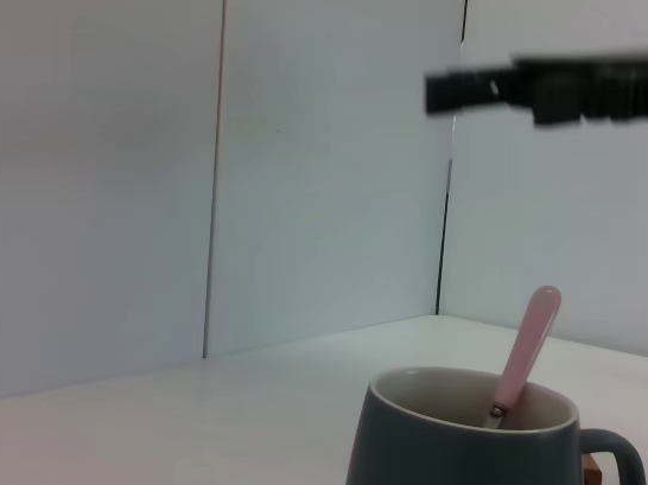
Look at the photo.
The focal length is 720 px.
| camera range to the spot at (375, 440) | 26.2 centimeters |
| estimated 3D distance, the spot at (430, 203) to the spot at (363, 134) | 16.4 centimeters |
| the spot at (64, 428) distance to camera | 45.1 centimeters |
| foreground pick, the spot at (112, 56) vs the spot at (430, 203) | the spot at (112, 56) |
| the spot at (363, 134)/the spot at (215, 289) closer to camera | the spot at (215, 289) |
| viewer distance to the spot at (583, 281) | 82.6 centimeters |
